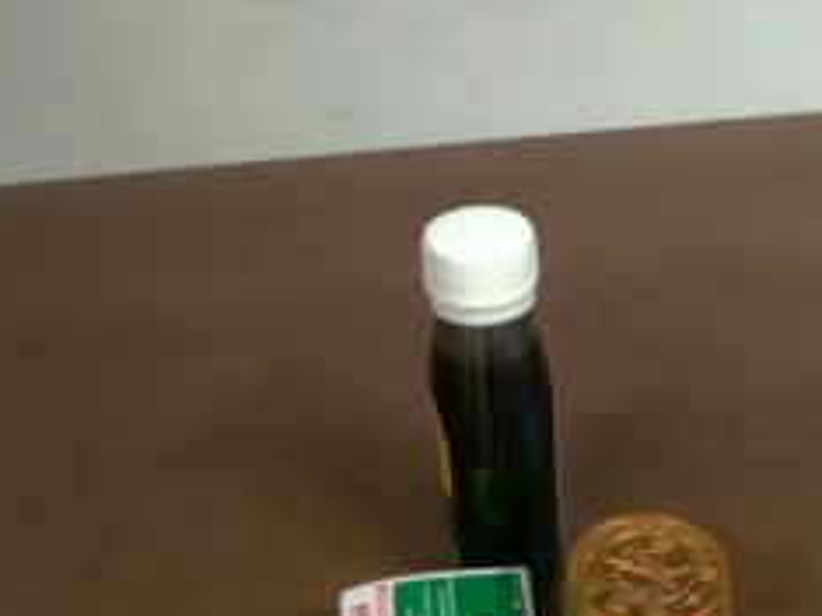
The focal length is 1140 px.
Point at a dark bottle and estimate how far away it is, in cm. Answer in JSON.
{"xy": [477, 246], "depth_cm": 28.7}
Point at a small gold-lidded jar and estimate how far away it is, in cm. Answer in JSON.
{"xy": [648, 572], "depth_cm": 27.1}
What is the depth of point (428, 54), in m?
0.603
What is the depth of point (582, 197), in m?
0.564
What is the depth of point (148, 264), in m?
0.532
